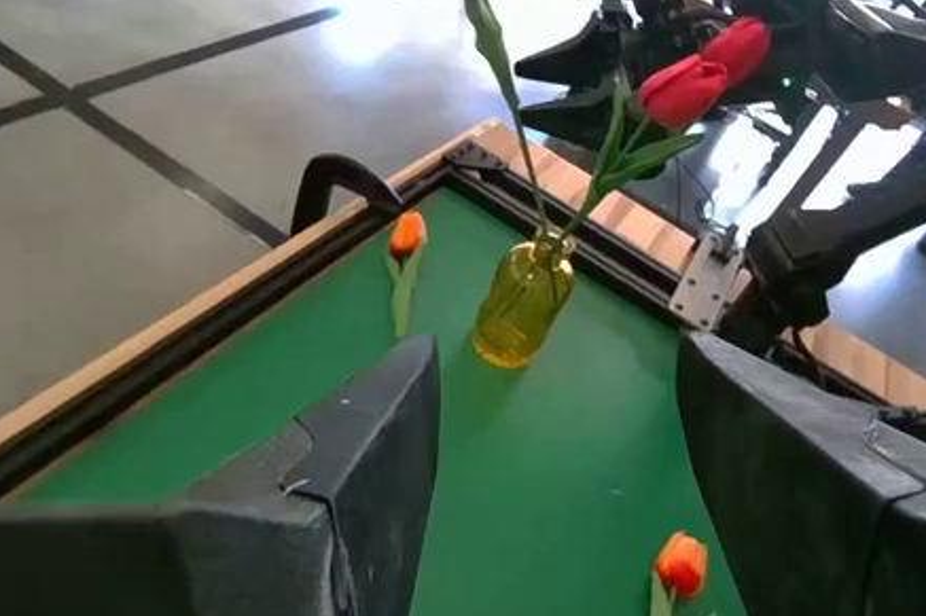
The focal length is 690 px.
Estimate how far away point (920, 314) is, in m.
2.63
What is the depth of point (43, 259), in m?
1.53
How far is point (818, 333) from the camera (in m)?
0.79
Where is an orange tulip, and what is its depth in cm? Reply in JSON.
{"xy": [681, 566], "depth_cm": 47.6}
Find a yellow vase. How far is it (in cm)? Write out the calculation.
Pixel: (535, 276)
Edge pixels: (493, 281), (555, 313)
Span in the image = sqrt((555 - 493)^2 + (313 - 281)^2) = 70 px
True span ≈ 5.6 cm
Depth = focal length * true span / span in the image = 690 * 5.6 / 70 = 55.2 cm
